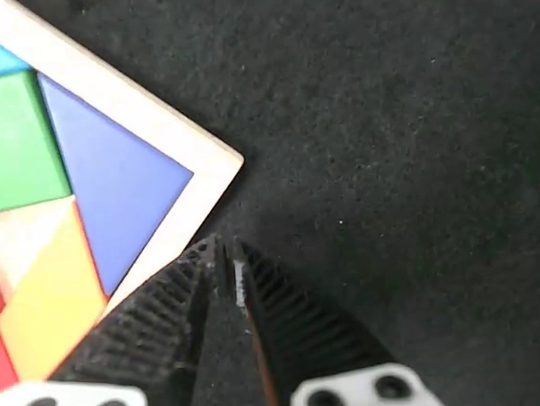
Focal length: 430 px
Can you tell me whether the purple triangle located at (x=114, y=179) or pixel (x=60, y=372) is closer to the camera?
pixel (x=60, y=372)
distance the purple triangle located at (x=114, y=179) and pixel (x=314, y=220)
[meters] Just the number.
0.061
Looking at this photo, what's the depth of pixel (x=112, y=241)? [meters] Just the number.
0.126
